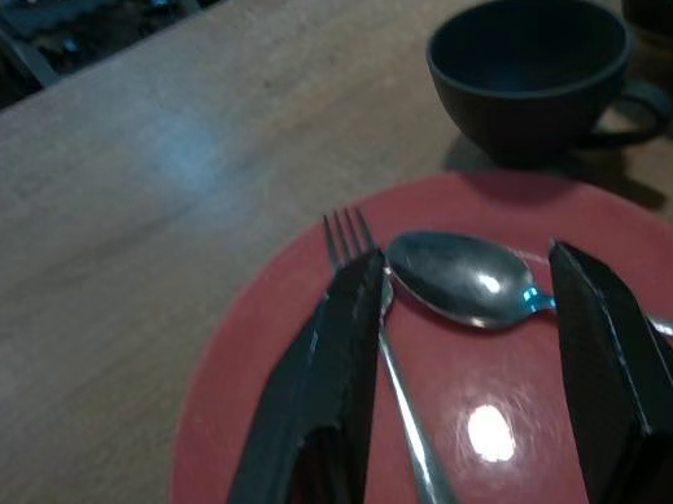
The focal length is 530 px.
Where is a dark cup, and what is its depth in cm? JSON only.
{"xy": [527, 68], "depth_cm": 29.7}
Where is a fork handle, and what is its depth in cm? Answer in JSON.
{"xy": [432, 476], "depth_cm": 18.3}
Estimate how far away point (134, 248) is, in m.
0.294
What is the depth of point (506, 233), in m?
0.247
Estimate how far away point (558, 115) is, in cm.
23.3
